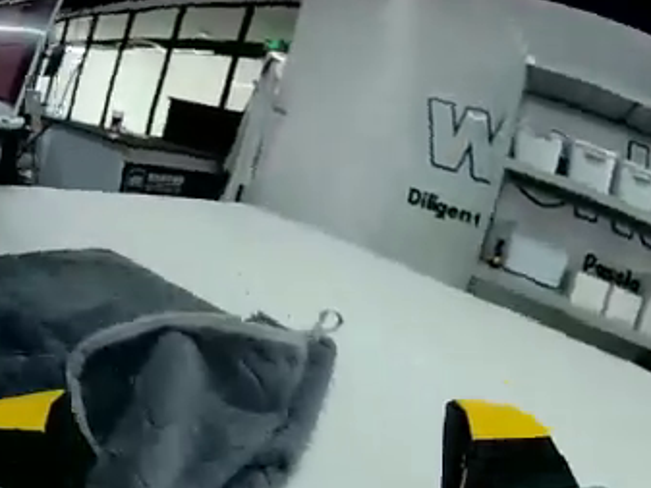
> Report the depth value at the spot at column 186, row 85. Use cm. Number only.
417.4
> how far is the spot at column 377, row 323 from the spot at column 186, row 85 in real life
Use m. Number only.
4.368
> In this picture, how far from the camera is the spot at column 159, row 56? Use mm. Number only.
4323
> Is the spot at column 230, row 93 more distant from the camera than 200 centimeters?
yep
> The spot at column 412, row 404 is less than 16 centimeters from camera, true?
nope
